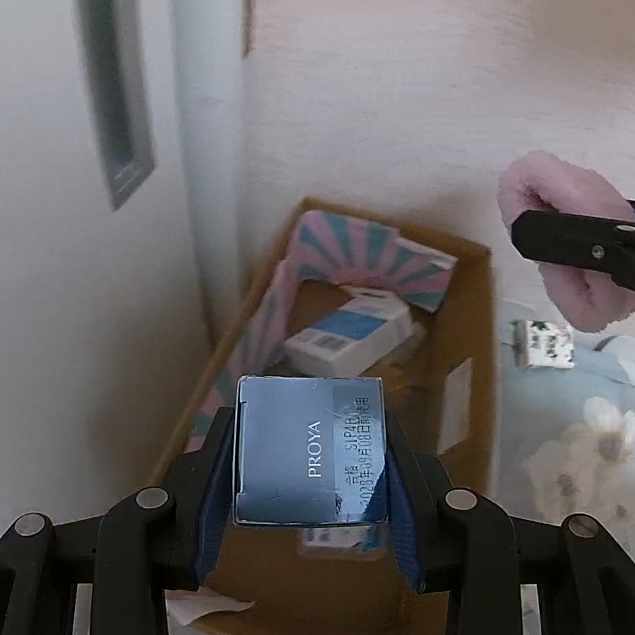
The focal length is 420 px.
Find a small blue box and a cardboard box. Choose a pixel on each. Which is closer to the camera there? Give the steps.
Small blue box: at (308, 437), depth ≈ 9.9 cm
Cardboard box: at (349, 615), depth ≈ 25.3 cm
Compare the depths: 9.9 < 25.3
Closer to the camera: small blue box
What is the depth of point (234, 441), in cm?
9.8
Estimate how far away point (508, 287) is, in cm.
36.5
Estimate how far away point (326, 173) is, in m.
0.33
